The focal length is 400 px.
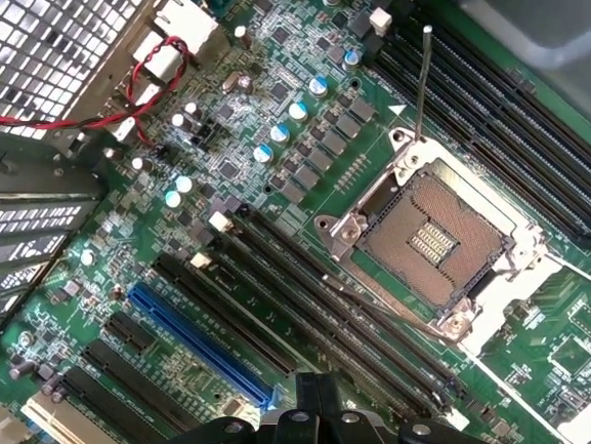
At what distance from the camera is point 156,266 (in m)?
0.198

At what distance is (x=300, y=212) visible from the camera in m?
0.205

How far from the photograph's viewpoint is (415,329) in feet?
0.679

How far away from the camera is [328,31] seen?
198 millimetres

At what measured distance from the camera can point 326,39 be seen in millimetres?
198

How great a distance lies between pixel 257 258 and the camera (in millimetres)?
206

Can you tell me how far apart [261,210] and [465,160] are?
104 millimetres

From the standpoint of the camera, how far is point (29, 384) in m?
0.215

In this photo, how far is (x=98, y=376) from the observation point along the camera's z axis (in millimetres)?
214

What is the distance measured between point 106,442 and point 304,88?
21.4 centimetres

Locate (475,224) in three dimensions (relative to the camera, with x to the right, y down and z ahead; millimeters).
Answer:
(89, 1, 201)

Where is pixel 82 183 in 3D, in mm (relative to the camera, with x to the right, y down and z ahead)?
(-104, -19, 193)

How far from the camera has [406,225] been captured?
20.1cm

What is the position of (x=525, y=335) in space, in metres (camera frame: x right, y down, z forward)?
(0.117, 0.058, 0.206)

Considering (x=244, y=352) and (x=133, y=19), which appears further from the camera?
(x=244, y=352)

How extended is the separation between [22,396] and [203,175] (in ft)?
0.527

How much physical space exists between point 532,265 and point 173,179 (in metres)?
0.185

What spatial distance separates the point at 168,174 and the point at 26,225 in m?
0.068

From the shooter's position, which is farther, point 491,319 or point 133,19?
point 491,319

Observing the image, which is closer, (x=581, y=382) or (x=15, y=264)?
(x=15, y=264)

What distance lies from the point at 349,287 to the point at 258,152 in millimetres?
81
